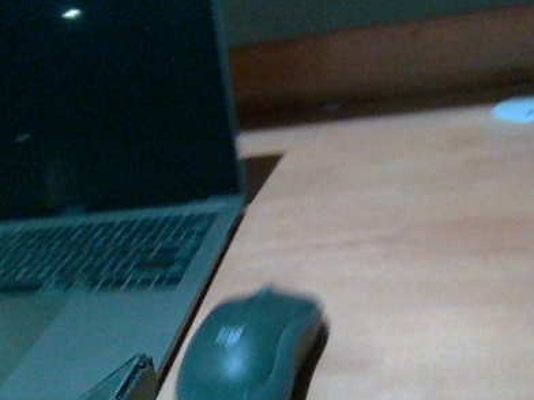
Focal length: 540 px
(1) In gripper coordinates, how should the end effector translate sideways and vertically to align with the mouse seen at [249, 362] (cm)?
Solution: It's 4.3 centimetres left and 9.5 centimetres down.
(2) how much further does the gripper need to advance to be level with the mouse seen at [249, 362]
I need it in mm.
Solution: The mouse seen at [249, 362]: 112 millimetres.
